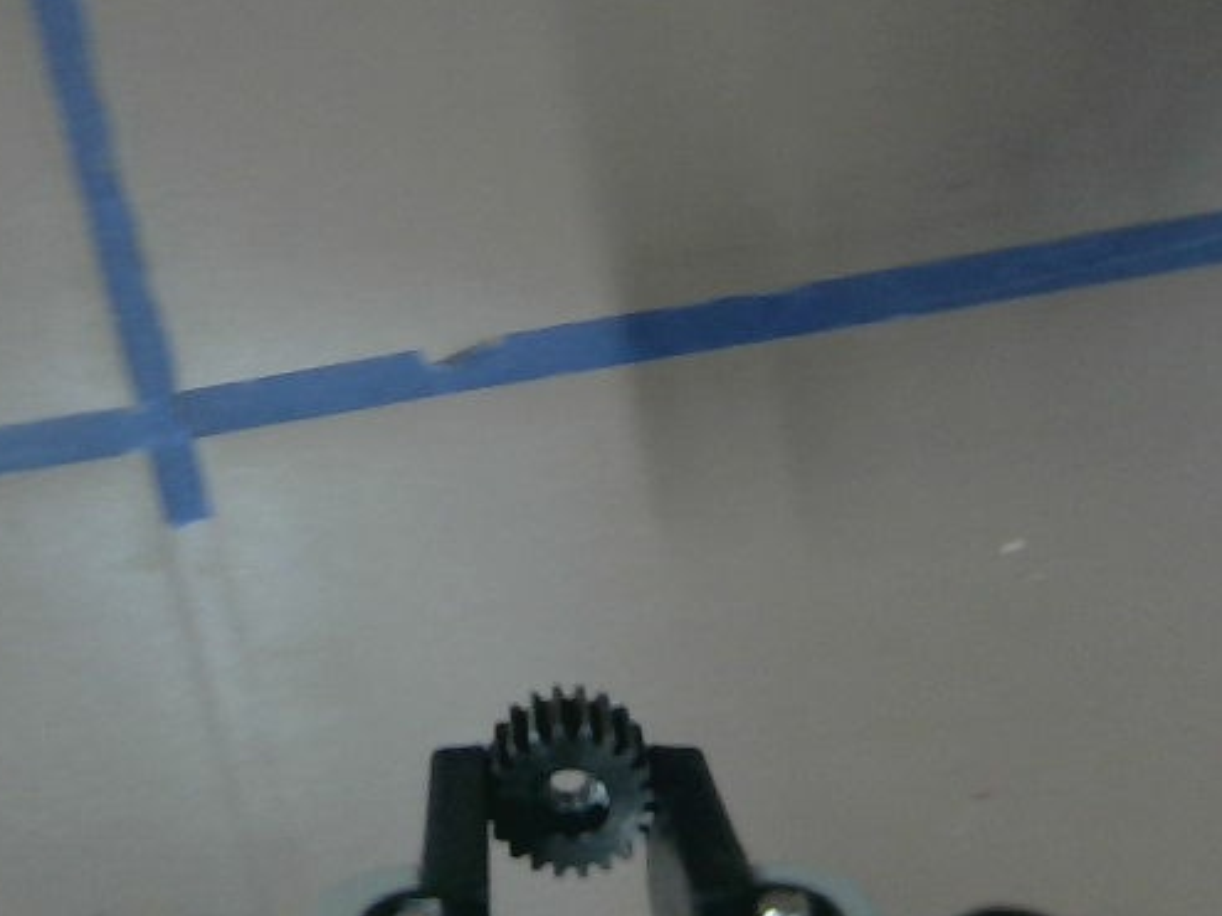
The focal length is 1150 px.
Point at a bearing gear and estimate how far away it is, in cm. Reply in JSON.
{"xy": [566, 761], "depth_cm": 15.3}
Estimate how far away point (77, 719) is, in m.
0.248
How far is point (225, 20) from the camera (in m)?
0.216
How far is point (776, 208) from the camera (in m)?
0.219
